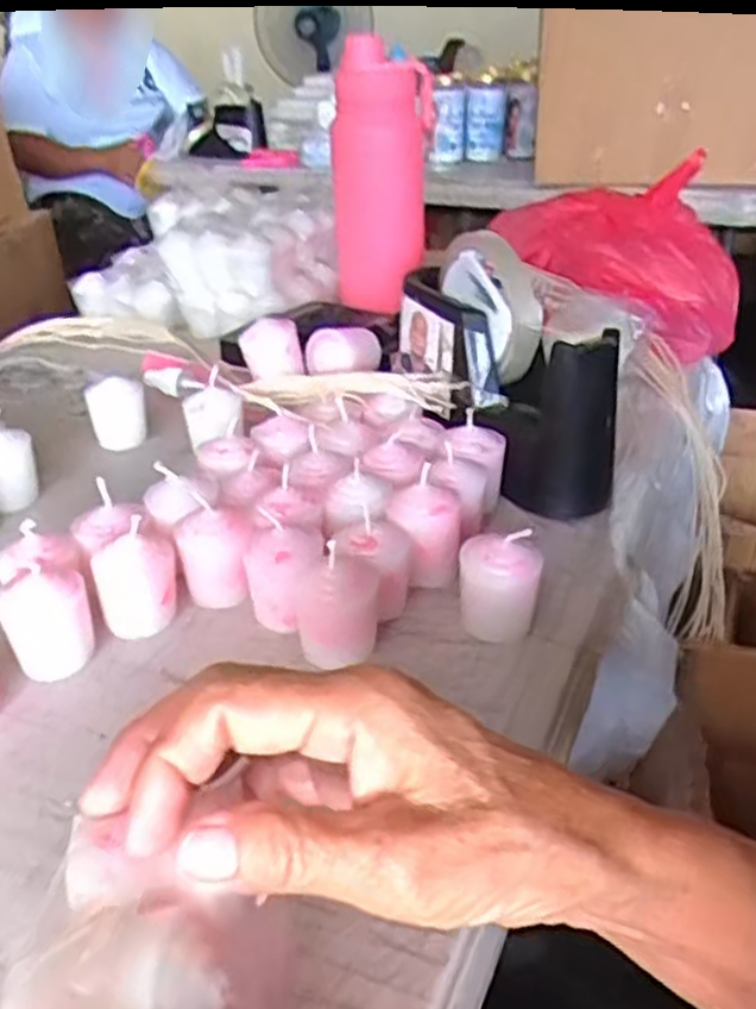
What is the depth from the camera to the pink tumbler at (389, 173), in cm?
83.7
